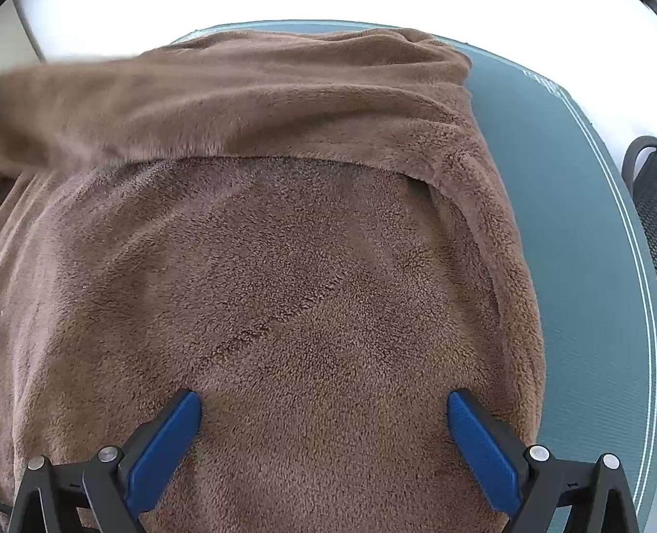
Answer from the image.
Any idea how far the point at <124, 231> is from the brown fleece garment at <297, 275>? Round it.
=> It comes to 0.11 m.
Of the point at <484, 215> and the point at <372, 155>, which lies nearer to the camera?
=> The point at <484, 215>.
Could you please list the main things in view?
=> Brown fleece fabric, blue-green surface, two gripper fingers, part of a dark chair
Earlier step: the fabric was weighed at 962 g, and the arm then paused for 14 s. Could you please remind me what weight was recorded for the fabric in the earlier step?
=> The fabric's recorded weight was 962 g.
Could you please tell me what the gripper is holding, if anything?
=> The gripper's fingers are open and it doesn't appear to be holding anything.
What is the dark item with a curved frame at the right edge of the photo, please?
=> It looks like part of a chair
